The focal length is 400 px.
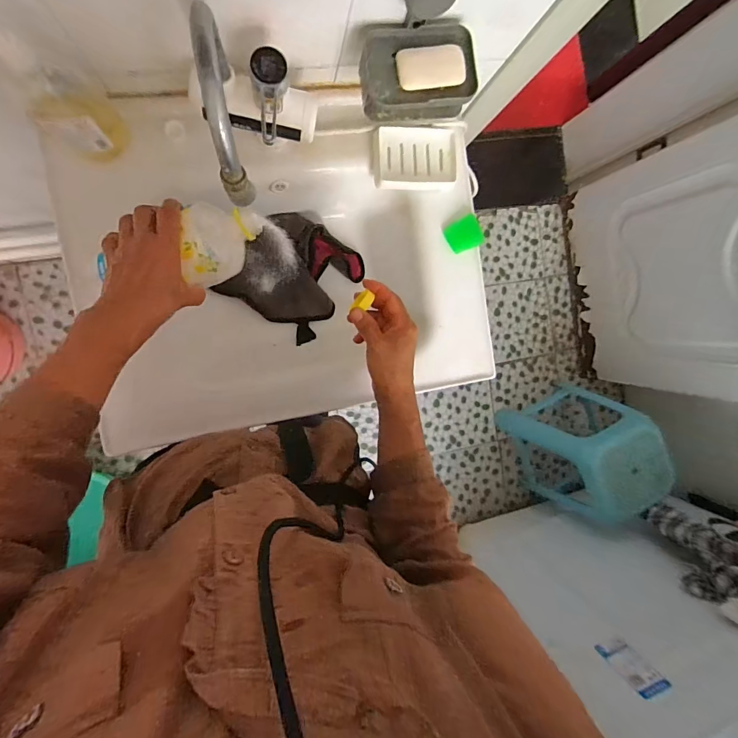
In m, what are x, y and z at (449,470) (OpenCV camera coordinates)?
(0.304, 0.381, 1.551)

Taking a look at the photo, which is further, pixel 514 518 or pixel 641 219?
pixel 514 518

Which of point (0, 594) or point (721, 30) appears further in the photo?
point (721, 30)

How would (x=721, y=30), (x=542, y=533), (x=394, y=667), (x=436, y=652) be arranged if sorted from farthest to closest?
1. (x=542, y=533)
2. (x=721, y=30)
3. (x=436, y=652)
4. (x=394, y=667)

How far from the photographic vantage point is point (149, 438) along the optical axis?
589mm

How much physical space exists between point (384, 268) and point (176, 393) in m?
0.398

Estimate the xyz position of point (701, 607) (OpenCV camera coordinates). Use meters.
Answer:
(0.795, 0.569, 1.003)

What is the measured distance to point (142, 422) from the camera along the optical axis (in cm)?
58.4

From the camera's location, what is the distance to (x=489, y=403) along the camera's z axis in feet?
5.123

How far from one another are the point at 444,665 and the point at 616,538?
1239mm

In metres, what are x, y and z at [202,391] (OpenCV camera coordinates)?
(-0.266, 0.034, 0.636)

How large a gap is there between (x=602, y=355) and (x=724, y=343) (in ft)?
1.509

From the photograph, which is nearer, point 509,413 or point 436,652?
point 436,652

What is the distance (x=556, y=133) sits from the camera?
1.562 m

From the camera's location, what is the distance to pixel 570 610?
1375 millimetres

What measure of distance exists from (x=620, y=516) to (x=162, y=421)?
49.73 inches

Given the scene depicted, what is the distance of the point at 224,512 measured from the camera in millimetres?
319

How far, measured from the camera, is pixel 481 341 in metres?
0.661

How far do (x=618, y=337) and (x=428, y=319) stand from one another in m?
1.088

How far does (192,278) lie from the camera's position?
434 mm

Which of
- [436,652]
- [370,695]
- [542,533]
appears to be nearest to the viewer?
[370,695]

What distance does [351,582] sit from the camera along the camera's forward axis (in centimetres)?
26.6

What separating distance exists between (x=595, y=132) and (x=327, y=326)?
1.395 metres
